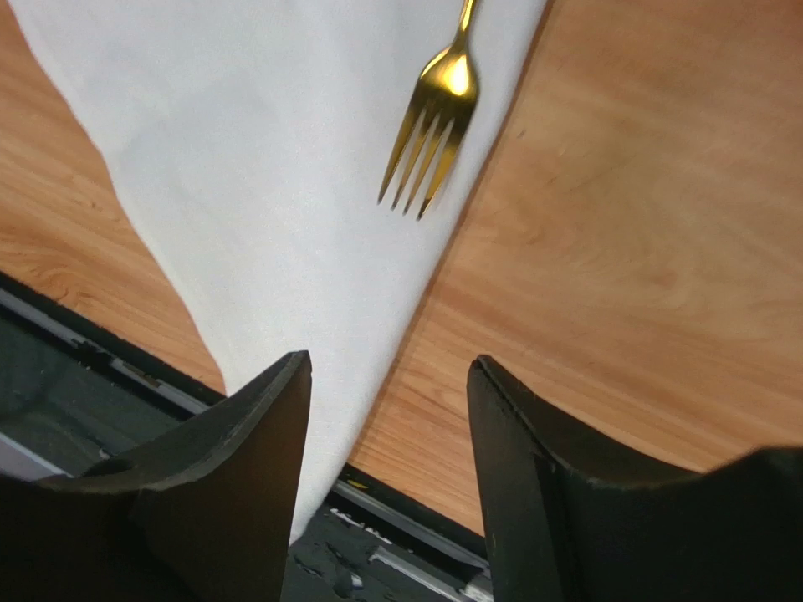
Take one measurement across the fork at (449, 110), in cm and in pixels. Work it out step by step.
Real span ≈ 2.4 cm
Edge pixels: (412, 97), (471, 118)
Span in pixels = √((471 − 412)² + (118 − 97)²) = 63 px
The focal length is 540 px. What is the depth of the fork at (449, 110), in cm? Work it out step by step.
Distance = focal length × real span ÷ span in pixels = 540 × 2.4 ÷ 63 = 20.6 cm
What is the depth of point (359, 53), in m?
0.200
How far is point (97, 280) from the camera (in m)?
0.310
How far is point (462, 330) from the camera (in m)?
0.239
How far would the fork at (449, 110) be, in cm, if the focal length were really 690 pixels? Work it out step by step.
Distance = focal length × real span ÷ span in pixels = 690 × 2.4 ÷ 63 = 26.3 cm
